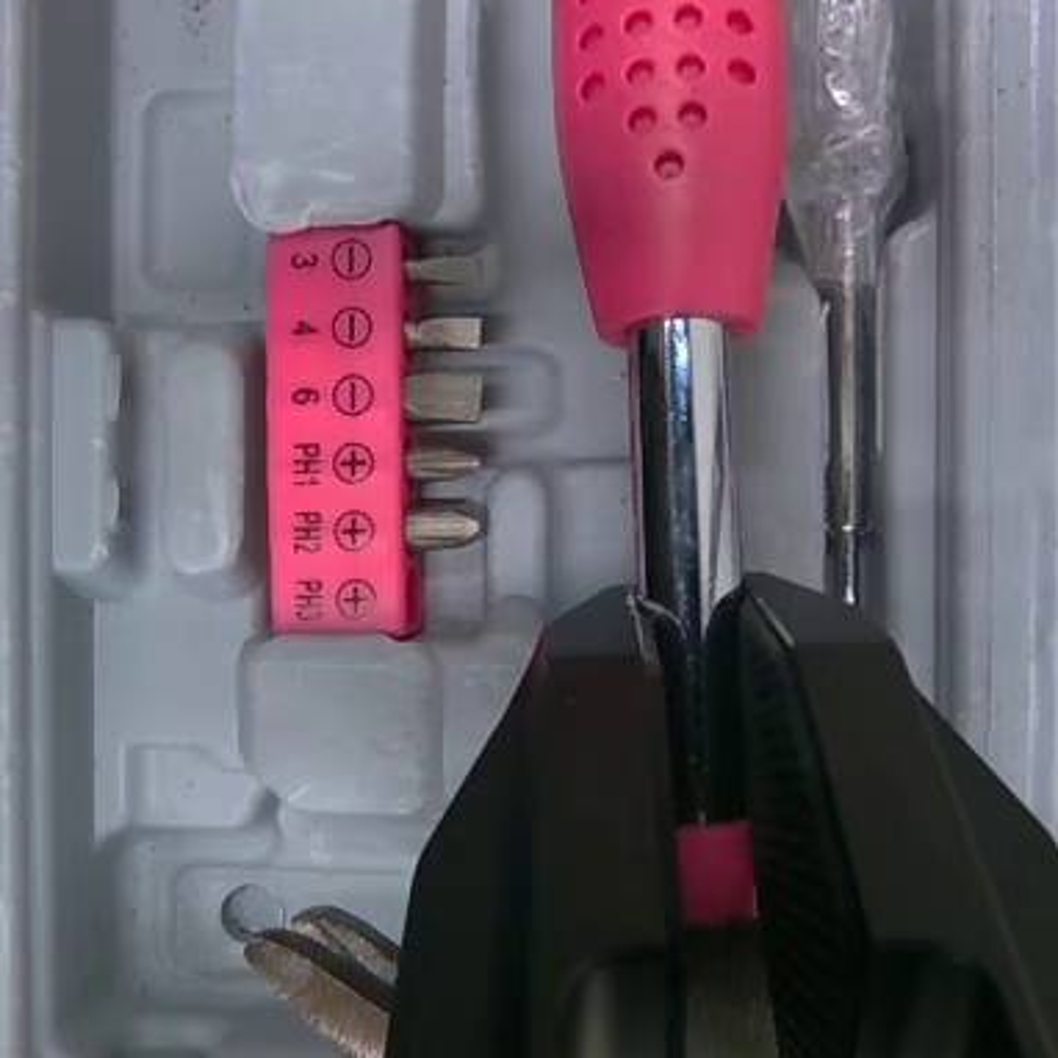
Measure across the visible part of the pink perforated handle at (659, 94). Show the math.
Actual size ~ 2.1 cm
Edges: (558, 94), (785, 94)
Size in the image = 785 - 558 = 227 px
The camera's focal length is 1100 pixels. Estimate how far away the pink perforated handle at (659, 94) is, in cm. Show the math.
Depth = focal length * actual size / size in the image = 1100 * 2.1 / 227 = 10.2 cm
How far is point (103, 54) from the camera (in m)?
0.14
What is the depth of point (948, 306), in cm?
11.9
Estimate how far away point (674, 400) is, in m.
0.10
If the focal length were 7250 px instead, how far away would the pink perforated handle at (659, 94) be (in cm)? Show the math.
Depth = focal length * actual size / size in the image = 7250 * 2.1 / 227 = 67.1 cm
